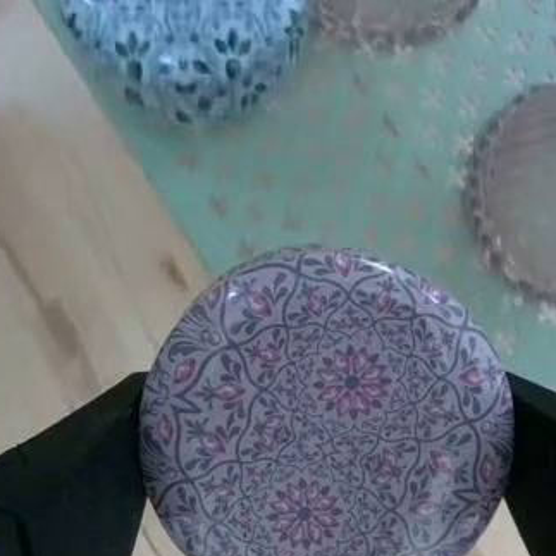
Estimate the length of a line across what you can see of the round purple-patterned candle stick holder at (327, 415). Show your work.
Physical size ≈ 5.9 cm
Edges: (159, 357), (492, 510)
Size in the image = √((492 - 159)² + (510 - 357)²) = 366 px
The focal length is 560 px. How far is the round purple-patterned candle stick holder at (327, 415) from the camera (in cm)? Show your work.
Distance from the camera = focal length · physical size / size in the image = 560 · 5.9 / 366 = 9.0 cm
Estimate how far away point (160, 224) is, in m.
0.305
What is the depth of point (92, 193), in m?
0.306
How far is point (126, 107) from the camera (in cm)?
17.0
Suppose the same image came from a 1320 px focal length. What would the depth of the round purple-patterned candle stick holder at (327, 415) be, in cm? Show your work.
Distance from the camera = focal length · physical size / size in the image = 1320 · 5.9 / 366 = 21.3 cm
